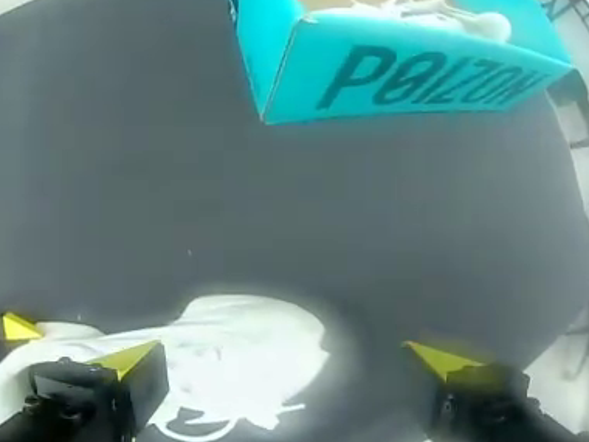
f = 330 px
- nearest to cam (the spot at (75, 296)|the spot at (112, 55)): the spot at (75, 296)
- distance from the spot at (75, 296) to the spot at (434, 28): 0.38 metres
- estimated depth of the spot at (208, 174): 0.30 metres
- depth margin the spot at (368, 213) over the spot at (434, 28): 0.13 metres
- real distance the spot at (112, 55) to the spot at (208, 174): 0.19 metres
